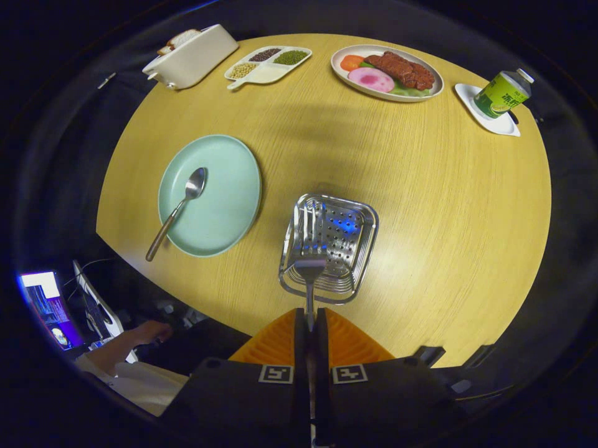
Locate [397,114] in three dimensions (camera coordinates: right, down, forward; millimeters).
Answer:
(149, -199, 248)

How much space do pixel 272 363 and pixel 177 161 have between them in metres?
0.360

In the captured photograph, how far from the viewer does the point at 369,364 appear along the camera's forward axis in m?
0.059

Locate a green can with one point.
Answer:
(503, 93)

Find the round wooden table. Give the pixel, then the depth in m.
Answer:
[439,217], 0.240 m

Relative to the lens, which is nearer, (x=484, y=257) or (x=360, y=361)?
(x=360, y=361)

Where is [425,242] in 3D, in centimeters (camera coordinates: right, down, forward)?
(17.6, 2.9, 24.6)

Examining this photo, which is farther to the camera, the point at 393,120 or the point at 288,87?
the point at 288,87

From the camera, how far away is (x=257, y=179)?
0.270 meters

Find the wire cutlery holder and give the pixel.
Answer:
(346, 283)

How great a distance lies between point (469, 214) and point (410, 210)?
10.5cm

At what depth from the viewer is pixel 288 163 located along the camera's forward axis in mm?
285

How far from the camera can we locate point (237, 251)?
1.007 ft

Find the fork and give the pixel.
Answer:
(310, 258)

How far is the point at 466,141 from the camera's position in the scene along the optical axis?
22.2 centimetres

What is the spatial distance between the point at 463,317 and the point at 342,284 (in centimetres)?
24.2

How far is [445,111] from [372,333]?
45.0 cm

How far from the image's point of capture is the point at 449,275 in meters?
0.237

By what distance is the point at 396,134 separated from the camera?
25.1 centimetres

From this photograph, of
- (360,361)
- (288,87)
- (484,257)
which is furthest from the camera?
(288,87)

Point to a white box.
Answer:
(193, 57)

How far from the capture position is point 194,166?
0.308 metres

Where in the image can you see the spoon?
[179, 208]
